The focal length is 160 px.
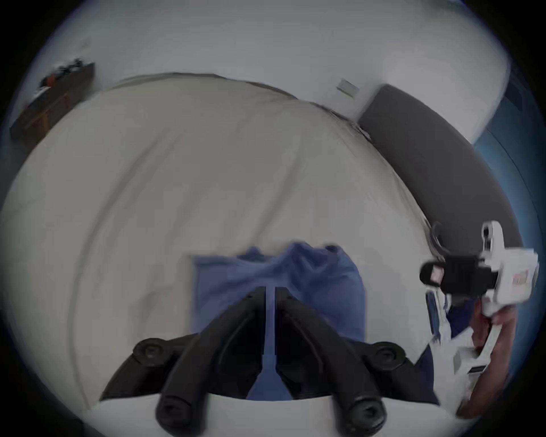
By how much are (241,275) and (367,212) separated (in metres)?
0.341

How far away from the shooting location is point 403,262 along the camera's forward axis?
0.323m

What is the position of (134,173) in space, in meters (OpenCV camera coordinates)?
(-0.244, -0.079, 0.208)

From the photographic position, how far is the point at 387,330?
0.205m

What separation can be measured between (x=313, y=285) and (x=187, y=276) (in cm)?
16.0

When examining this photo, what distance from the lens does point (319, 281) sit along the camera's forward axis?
0.204m

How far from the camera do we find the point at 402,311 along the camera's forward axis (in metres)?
0.239

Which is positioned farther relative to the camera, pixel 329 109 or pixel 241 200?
pixel 329 109

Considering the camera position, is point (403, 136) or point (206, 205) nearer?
point (206, 205)

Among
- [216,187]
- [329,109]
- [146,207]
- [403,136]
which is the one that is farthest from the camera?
[329,109]

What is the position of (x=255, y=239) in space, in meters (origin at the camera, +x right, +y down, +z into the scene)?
(-0.025, 0.029, 0.225)

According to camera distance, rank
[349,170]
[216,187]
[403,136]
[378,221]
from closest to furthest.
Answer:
[216,187] < [378,221] < [349,170] < [403,136]

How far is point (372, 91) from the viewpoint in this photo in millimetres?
869

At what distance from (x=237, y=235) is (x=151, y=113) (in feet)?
1.528

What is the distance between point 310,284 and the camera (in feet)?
0.663

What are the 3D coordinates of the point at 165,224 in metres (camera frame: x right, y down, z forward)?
(-0.146, 0.007, 0.190)

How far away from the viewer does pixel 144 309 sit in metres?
0.124

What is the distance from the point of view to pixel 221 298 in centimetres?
16.4

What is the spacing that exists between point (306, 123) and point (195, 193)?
1.795ft

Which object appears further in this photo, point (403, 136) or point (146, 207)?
point (403, 136)

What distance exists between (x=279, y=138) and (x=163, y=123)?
0.321m

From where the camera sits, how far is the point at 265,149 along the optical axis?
36.1cm

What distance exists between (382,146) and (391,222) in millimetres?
842
